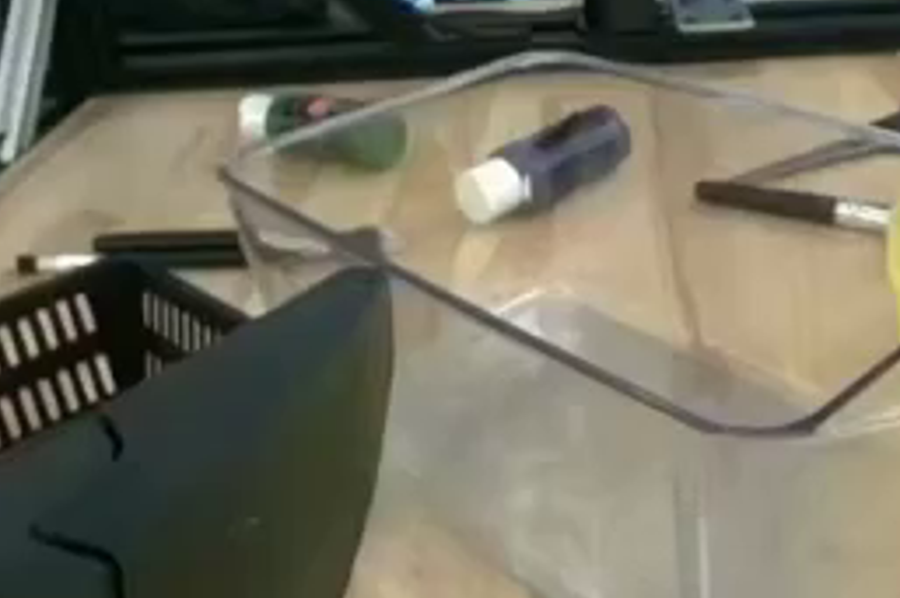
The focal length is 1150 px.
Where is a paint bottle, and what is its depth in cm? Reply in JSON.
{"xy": [558, 159], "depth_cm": 56.1}
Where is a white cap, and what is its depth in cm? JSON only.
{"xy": [488, 190], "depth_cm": 53.9}
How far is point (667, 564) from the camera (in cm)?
27.9
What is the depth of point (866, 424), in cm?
23.8
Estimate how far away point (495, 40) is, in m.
0.759
